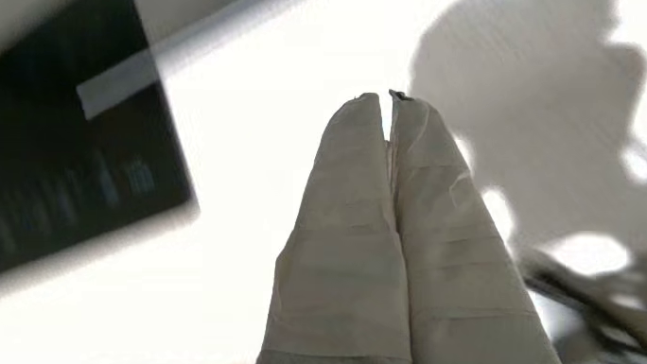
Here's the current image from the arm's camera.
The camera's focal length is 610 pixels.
The spot at pixel (285, 204) has a depth from the camera of 41.5 cm.
The spot at pixel (622, 275) sits 34.5 cm from the camera.
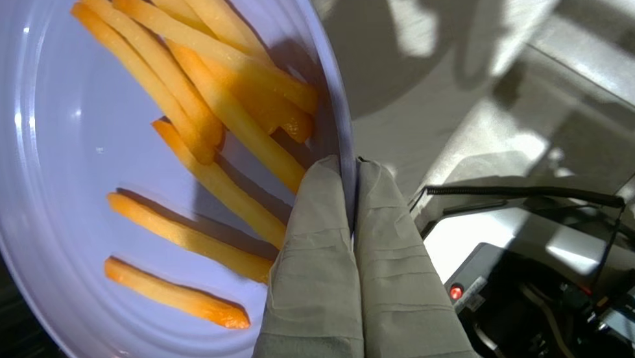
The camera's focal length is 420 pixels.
The spot at pixel (605, 12) has a depth from the camera of 21.8 cm.
The spot at pixel (136, 285) sits 18.0 cm from the camera.
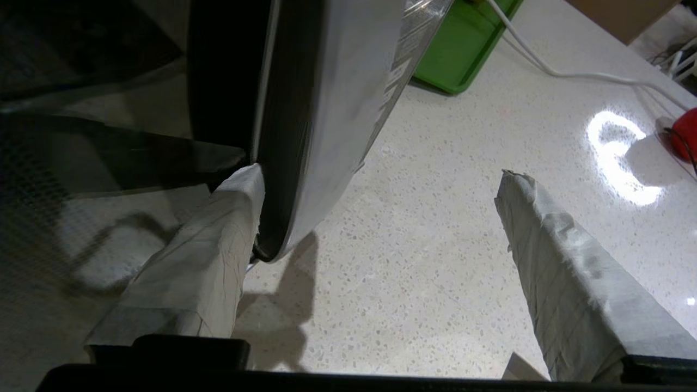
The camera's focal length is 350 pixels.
The spot at pixel (472, 341) has a depth from the camera of 29.3 cm.
The spot at pixel (511, 125) sits 42.4 cm from the camera.
